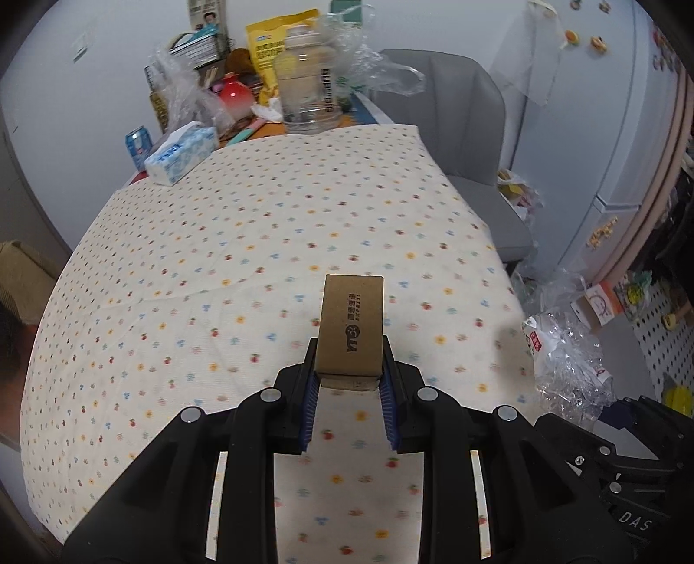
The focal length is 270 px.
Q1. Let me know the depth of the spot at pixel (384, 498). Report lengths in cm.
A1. 12.5 cm

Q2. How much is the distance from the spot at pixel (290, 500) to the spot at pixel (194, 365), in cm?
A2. 13.1 cm

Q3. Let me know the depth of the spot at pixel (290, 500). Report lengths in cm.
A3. 12.5 cm

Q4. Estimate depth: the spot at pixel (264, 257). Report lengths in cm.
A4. 25.7 cm

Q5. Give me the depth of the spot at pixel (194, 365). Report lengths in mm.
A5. 189 mm

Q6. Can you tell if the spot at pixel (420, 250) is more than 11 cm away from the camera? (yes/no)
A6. Yes

